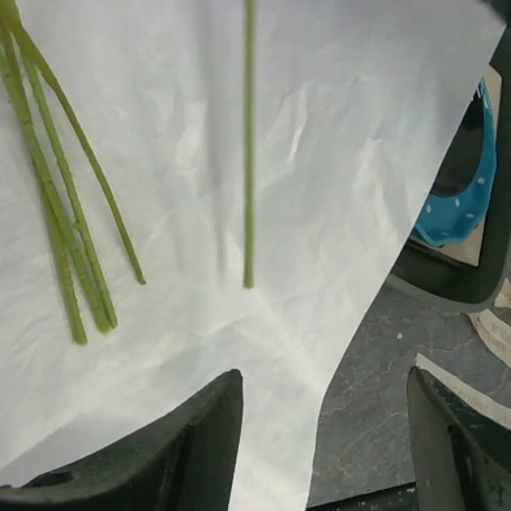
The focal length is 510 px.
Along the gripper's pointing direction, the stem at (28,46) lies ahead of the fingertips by 7.7 in.
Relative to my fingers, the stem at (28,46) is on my left.
